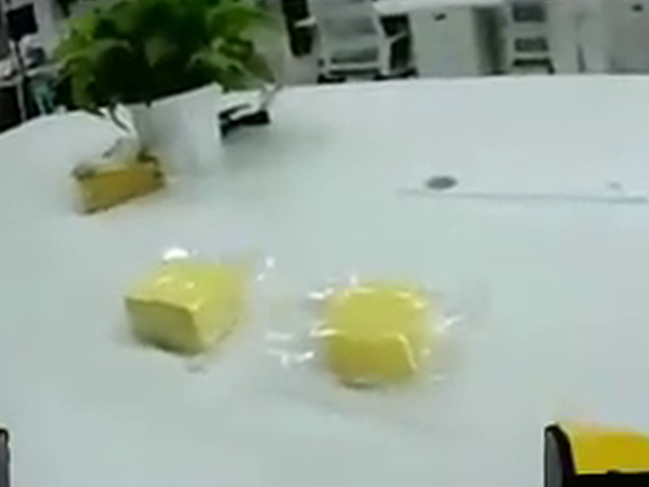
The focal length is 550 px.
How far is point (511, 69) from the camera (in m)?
3.051
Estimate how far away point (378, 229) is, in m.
0.576
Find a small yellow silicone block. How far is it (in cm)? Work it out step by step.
Pixel: (187, 305)
Edges: (126, 299), (243, 313)
Apparent size = √((243 − 126)² + (313 − 299)²) = 118 px
Real size ≈ 10.0 cm
Depth = focal length × real size ÷ apparent size = 550 × 10.0 ÷ 118 = 46.6 cm
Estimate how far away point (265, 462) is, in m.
0.310
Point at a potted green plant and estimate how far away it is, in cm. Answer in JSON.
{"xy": [158, 51], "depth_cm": 77.4}
